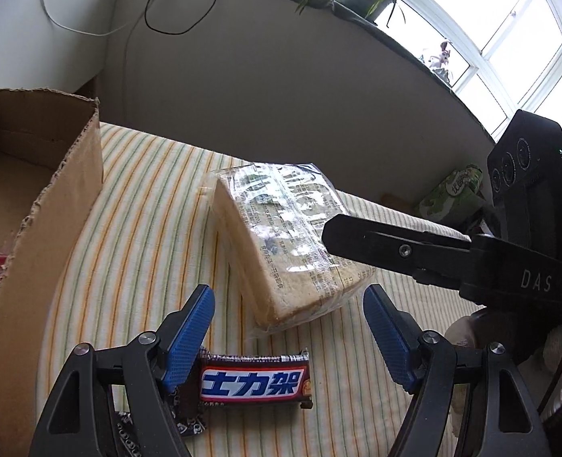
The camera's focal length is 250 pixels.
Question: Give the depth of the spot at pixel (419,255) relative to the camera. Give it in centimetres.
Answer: around 8.0 cm

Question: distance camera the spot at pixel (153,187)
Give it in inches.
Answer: around 6.5 in

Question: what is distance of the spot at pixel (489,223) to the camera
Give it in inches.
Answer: around 30.5 in

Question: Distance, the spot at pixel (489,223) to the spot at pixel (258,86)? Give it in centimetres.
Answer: around 102.2 cm

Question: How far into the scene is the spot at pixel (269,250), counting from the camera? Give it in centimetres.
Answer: around 14.0 cm

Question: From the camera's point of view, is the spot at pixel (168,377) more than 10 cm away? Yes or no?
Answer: no

